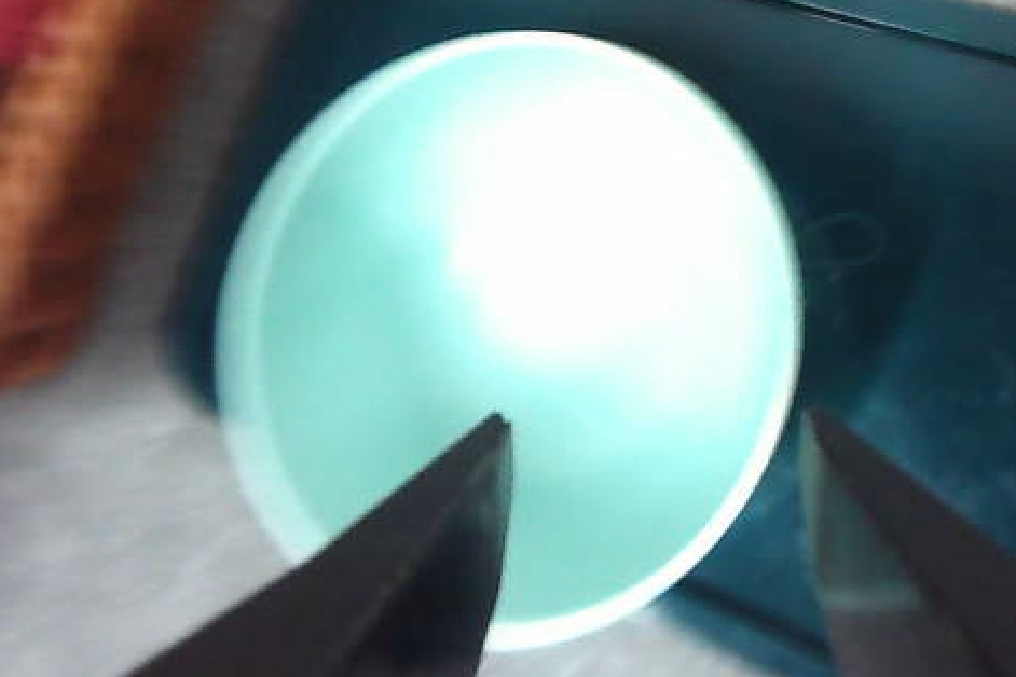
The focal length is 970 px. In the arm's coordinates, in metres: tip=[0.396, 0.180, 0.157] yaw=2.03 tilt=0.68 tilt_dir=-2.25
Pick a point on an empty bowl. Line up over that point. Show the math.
Empty bowl: at (512, 324)
Where the gripper would land: (757, 445)
Offset right in the picture ≈ -0.074 m
Offset up in the picture ≈ 0.030 m
Picture right, in the arm's axes = (cos(yaw), sin(yaw)) = (cos(2.03), sin(2.03)) = (-0.443, 0.896)
Picture up, in the arm's axes = (-sin(yaw), cos(yaw)) = (-0.896, -0.443)
Move = offset right * picture right + offset up * picture up = -0.074 * (-0.443, 0.896) + 0.030 * (-0.896, -0.443) = (0.006, -0.080) m
Goal = tip + move = (0.396, 0.180) + (0.006, -0.080) = (0.402, 0.100) m
Distance to move = sqrt(0.006^2 + (-0.080)^2) = 0.080 m
Lined up already (within 0.02 m)? 0.080 >= 0.02, so no
